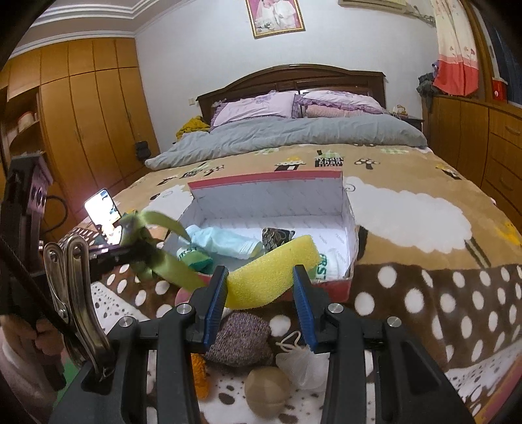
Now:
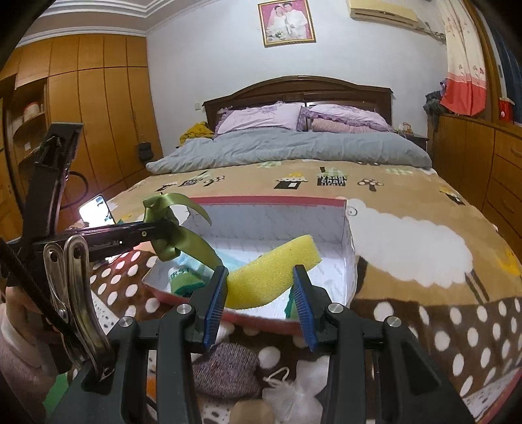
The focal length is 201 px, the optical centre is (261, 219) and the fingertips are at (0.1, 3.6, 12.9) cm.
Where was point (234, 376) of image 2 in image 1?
[247, 343]
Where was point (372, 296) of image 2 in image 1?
[375, 261]
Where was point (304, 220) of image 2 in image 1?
[304, 194]
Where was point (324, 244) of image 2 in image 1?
[325, 216]
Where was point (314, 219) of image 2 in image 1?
[313, 192]
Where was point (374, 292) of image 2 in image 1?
[376, 258]
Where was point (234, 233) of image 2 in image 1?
[238, 212]
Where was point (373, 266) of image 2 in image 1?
[373, 235]
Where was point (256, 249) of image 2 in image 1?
[260, 226]
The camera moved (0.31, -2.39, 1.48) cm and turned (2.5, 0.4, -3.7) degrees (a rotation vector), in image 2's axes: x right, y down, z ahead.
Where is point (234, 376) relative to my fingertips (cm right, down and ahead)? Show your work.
Same point in image 1: (247, 343)
Lens distortion: too large to triangulate
Depth by eye ≈ 14.7 cm
Right of the camera ≈ -2.6 cm
Down from the camera ≈ 14.9 cm
From the fingertips = (right, down, depth) − fingertips = (-2.6, 14.9, 14.7) − (0.1, 3.6, 12.9) = (-2.7, 11.3, 1.8) cm
Between the fingers? no
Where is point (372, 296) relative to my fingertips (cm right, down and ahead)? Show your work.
Same point in image 1: (375, 261)
Lens distortion: too large to triangulate
Depth by eye ≈ 22.0 cm
Right of the camera ≈ 14.5 cm
Down from the camera ≈ 10.1 cm
From the fingertips = (right, down, depth) − fingertips = (14.5, 10.1, 22.0) − (0.1, 3.6, 12.9) = (14.4, 6.5, 9.1) cm
Between the fingers? no
